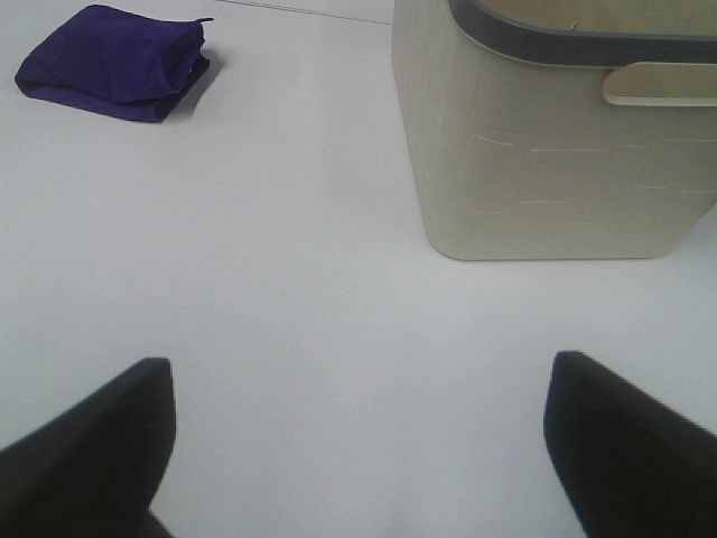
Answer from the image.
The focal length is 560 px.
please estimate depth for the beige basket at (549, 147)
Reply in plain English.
The beige basket at (549, 147) appears at a camera distance of 13 inches.

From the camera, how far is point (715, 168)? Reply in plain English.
From the viewpoint of this photo, point (715, 168) is 14 inches away.

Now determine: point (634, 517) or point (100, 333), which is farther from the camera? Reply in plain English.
Of the pair point (634, 517) and point (100, 333), the one farther out is point (100, 333).

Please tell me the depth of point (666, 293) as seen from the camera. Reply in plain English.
In camera coordinates, point (666, 293) has a depth of 17 inches.

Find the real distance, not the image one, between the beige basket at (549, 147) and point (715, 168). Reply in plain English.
The Euclidean distance from the beige basket at (549, 147) to point (715, 168) measures 4 inches.

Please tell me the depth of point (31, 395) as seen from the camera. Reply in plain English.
Measured from the camera, point (31, 395) is 14 inches away.

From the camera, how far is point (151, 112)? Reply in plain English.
Point (151, 112) is at a depth of 21 inches.

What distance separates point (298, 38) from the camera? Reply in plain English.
From where the picture was taken, point (298, 38) is about 25 inches away.

